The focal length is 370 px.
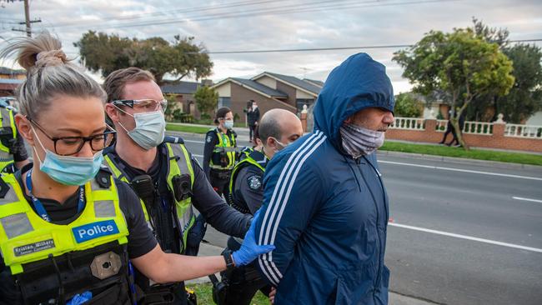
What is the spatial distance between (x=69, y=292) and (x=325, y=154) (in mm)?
1191

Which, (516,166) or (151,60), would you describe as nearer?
(516,166)

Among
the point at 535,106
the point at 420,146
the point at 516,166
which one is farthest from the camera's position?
the point at 535,106

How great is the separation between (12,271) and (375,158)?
5.98 ft

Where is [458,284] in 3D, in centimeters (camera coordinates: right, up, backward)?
(208, -147, -406)

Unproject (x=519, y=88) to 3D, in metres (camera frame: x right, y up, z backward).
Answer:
(16.56, 4.26, -24.41)

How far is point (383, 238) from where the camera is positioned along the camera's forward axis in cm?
188

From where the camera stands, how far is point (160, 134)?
2.15m

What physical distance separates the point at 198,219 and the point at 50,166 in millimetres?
1069

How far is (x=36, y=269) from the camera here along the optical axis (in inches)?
50.6

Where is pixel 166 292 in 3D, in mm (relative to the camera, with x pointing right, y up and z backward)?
(-539, -723, -1882)

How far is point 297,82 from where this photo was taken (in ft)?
131

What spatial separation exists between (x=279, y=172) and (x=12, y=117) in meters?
3.24

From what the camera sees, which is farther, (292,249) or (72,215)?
(292,249)

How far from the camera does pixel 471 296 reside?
383 centimetres

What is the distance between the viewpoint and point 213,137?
18.0ft

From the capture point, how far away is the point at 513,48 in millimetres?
25000

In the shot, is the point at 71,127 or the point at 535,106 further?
the point at 535,106

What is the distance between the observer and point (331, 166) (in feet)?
5.62

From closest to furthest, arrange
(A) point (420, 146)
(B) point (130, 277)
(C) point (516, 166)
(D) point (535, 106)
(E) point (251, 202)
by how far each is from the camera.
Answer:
(B) point (130, 277)
(E) point (251, 202)
(C) point (516, 166)
(A) point (420, 146)
(D) point (535, 106)

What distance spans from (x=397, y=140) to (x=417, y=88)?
133 inches

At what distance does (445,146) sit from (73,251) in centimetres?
1698

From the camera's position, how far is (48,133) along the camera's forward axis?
1349 mm
